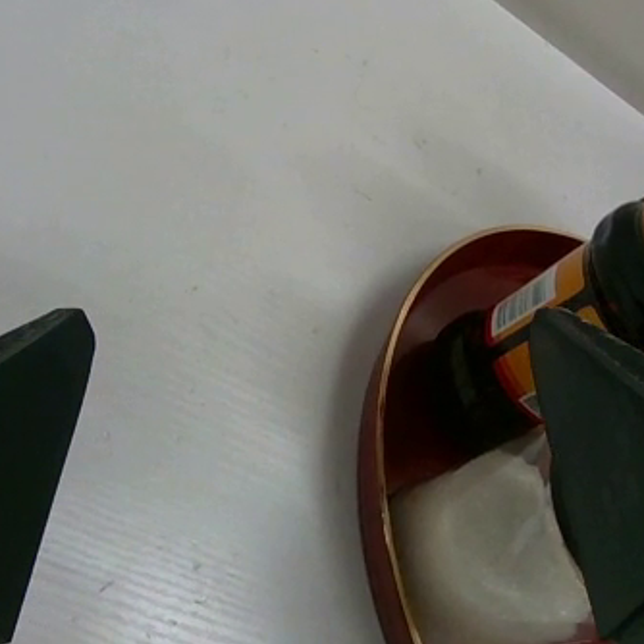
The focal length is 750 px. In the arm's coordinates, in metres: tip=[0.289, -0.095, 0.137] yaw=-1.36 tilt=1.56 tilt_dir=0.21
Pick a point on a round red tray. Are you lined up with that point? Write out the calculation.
Round red tray: pixel (403, 452)
Where the gripper would land if lowered straight down: (91, 507)
Offset right in the image ≈ 0.118 m
Offset up in the image ≈ 0.043 m
Image right, in the arm's axes = (cos(yaw), sin(yaw)) = (cos(-1.36), sin(-1.36)) = (0.209, -0.978)
Image up, in the arm's axes = (-sin(yaw), cos(yaw)) = (0.978, 0.209)
Move = offset right * image right + offset up * image up = 0.118 * (0.209, -0.978) + 0.043 * (0.978, 0.209) = (0.067, -0.106) m
Goal = tip + move = (0.289, -0.095) + (0.067, -0.106) = (0.356, -0.201) m
Length of the move = sqrt(0.067^2 + (-0.106)^2) = 0.125 m
Lined up (within 0.02 m)? 0.125 >= 0.02, so no
